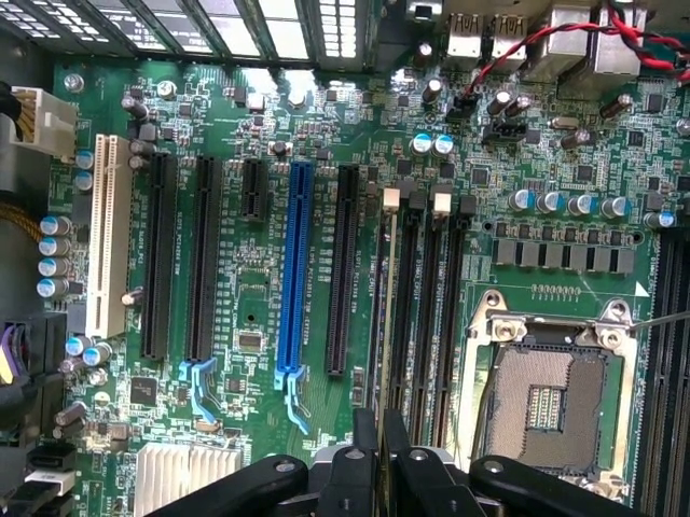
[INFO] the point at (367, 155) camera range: 19 cm
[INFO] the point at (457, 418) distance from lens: 19 cm
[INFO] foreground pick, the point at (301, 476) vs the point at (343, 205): The point at (301, 476)
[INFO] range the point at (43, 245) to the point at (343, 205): 13 cm
